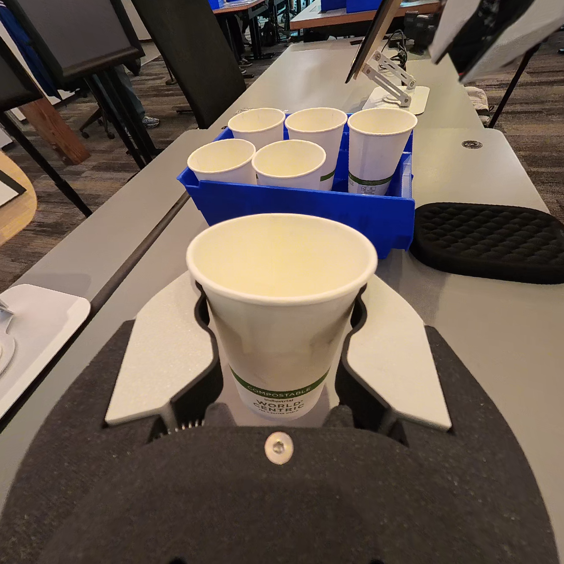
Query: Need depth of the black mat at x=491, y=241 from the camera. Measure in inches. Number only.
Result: 12
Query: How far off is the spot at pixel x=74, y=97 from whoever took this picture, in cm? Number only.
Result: 383
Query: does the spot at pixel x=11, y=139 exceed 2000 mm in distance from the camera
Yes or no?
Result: yes
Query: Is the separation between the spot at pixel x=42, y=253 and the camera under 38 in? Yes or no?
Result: no
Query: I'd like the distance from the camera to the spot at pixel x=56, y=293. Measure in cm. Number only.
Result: 34
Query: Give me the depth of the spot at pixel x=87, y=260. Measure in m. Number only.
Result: 0.38
